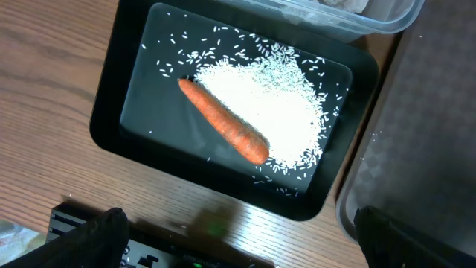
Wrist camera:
The approach depth from the fingertips to the orange carrot is about 7 in.
The forward offset of the black tray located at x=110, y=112 from the gripper's fingertips along the tool axis is 8 in.
Relative to my fingers, the black tray is on my left.
